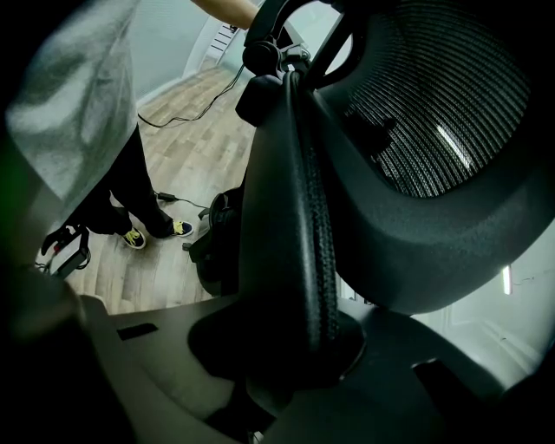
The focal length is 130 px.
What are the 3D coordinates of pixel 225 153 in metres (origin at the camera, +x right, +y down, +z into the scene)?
(-0.553, -0.716, 1.218)

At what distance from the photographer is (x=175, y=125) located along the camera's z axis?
2.966ft

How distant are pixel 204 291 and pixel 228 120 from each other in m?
1.852

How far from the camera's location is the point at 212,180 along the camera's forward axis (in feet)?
3.495

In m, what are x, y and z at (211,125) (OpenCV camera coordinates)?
(-0.747, -1.077, 1.172)

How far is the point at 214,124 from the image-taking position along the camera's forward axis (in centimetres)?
120.2

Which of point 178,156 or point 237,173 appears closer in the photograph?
point 178,156

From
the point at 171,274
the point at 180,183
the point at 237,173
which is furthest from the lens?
the point at 237,173

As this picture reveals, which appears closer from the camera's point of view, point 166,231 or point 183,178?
point 166,231

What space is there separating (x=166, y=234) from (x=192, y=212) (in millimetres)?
264

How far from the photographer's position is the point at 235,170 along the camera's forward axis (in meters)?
1.253

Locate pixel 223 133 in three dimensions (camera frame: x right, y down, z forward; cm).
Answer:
(-61.9, -99.2, 125.3)

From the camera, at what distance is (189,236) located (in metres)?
0.843

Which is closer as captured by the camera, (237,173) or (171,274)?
(171,274)

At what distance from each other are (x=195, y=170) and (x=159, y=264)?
79.6 cm

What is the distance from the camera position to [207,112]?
3.843ft

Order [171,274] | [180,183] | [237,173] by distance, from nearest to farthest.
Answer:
1. [171,274]
2. [180,183]
3. [237,173]

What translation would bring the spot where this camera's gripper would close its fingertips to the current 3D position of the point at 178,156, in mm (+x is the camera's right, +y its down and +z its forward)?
(-850, -614, 787)

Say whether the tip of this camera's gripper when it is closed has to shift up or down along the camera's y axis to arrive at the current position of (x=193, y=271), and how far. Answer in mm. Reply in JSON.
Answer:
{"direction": "down", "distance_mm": 299}

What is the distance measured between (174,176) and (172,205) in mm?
247

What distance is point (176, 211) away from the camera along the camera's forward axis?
2.704 ft

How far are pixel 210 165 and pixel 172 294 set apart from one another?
1.094m

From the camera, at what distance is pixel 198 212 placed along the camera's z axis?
0.934 m

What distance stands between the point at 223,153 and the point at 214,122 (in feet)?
1.556

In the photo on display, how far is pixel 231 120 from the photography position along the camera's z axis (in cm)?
138.4

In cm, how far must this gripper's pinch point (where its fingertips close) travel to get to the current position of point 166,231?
92.5
